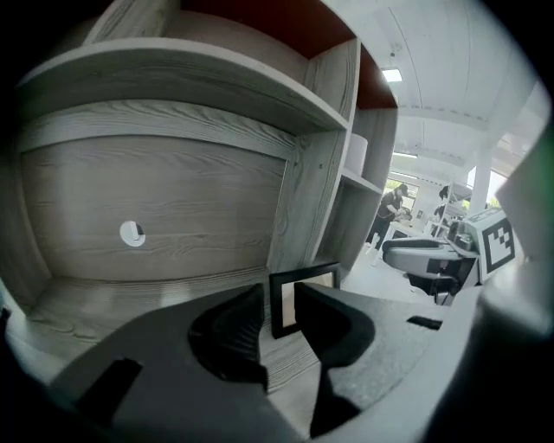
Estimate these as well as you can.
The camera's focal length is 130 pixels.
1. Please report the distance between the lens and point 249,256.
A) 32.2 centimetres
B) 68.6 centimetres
A)
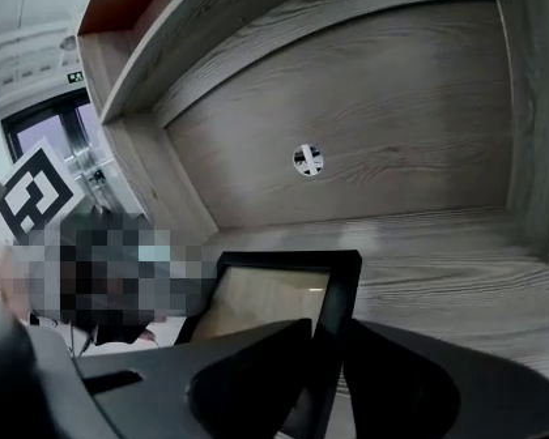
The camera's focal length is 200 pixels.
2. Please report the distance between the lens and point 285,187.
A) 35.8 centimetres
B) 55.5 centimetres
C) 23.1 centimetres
A)
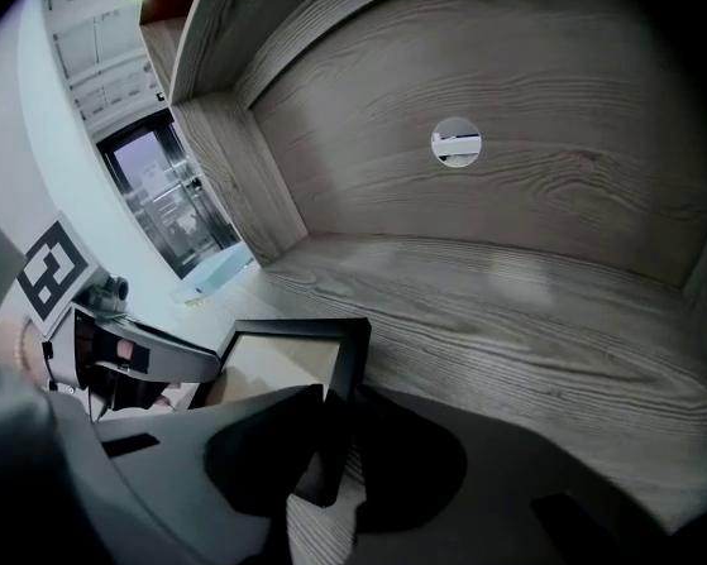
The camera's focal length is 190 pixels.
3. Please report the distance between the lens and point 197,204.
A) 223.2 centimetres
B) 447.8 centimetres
A)
